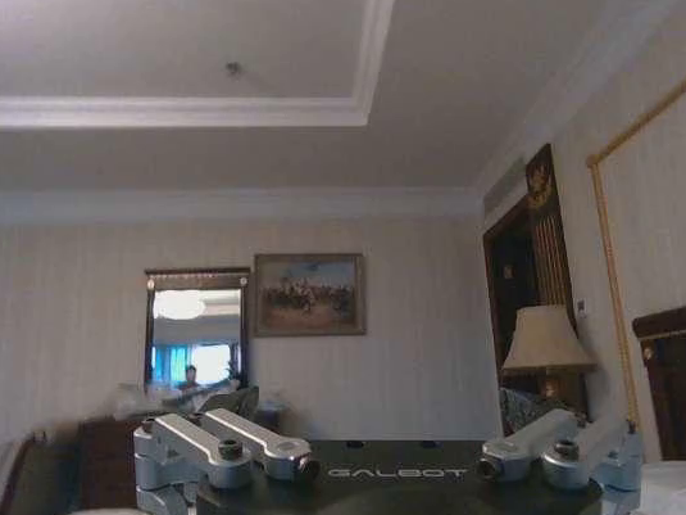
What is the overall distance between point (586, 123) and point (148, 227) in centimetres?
299.4

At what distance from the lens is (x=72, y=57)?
251.9 centimetres

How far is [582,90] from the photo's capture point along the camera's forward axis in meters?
2.488

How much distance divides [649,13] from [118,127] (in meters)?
2.684

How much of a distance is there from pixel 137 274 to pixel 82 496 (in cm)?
151.2

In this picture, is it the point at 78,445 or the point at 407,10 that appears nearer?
the point at 407,10

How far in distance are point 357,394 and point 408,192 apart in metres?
1.616

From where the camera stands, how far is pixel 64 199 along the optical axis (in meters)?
3.801

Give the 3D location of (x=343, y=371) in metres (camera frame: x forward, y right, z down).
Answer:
(3.591, 0.001, 0.825)

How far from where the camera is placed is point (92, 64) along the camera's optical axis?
101.89 inches

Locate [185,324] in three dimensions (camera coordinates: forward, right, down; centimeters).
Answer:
(357.7, -111.9, 47.7)

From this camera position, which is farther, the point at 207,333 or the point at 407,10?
the point at 207,333

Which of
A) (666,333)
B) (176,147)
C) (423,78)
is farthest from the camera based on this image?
(176,147)

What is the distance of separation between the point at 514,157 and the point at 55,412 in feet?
11.574

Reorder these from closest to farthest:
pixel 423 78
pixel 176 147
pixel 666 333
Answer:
1. pixel 666 333
2. pixel 423 78
3. pixel 176 147

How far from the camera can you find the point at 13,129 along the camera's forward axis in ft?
9.542

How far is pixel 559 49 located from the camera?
243.1 centimetres

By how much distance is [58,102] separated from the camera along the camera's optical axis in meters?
2.866

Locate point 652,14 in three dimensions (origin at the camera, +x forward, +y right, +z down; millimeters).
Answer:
(1990, 1227, -963)

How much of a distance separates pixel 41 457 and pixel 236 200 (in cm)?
209.5

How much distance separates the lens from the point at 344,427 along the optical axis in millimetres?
3484

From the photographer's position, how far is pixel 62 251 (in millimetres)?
3700

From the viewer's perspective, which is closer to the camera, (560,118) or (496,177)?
(560,118)
